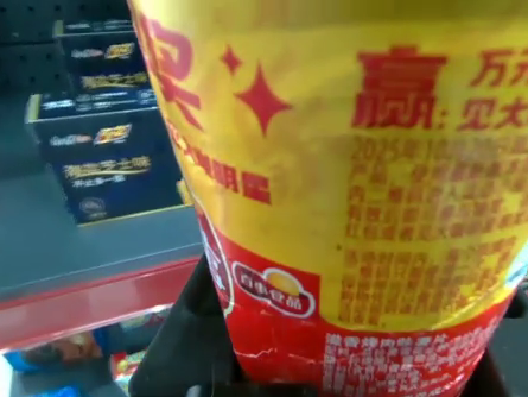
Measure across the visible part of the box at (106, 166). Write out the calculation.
Physical size ≈ 10.2 cm
Endpoints: (93, 93), (116, 216)
Size in pixels = √((116 - 93)² + (216 - 93)²) = 125 px
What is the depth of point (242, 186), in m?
0.049
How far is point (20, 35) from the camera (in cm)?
41.3
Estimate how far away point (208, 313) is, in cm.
8.7
